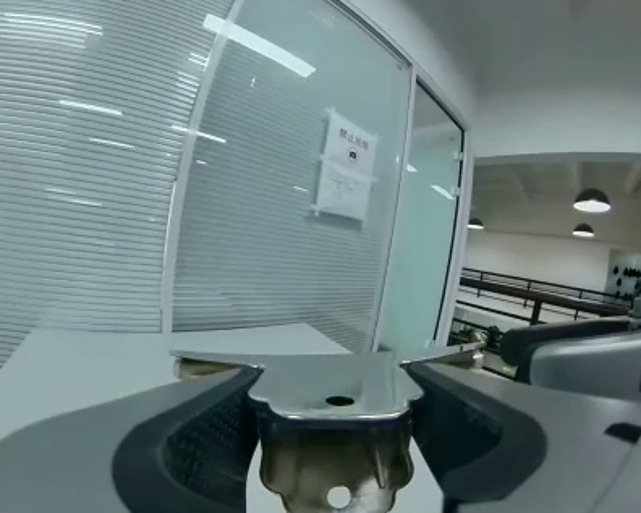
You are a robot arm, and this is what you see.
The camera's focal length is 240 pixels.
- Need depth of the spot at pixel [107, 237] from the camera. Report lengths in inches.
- The spot at pixel [107, 237] is at a depth of 23.8 inches.
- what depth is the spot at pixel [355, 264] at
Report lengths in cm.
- The distance between the lens and the spot at pixel [355, 264] is 123.7 centimeters.
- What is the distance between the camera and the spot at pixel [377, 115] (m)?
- From where the picture was taken, the spot at pixel [377, 115] is about 1.181 meters away.
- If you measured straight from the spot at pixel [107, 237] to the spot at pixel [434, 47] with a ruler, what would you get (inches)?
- The spot at pixel [107, 237] and the spot at pixel [434, 47] sit about 91.6 inches from each other.
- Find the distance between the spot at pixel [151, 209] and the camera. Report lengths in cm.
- The z-distance from the camera to the spot at pixel [151, 209] is 67.1 centimeters.
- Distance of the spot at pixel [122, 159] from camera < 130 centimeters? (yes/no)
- yes
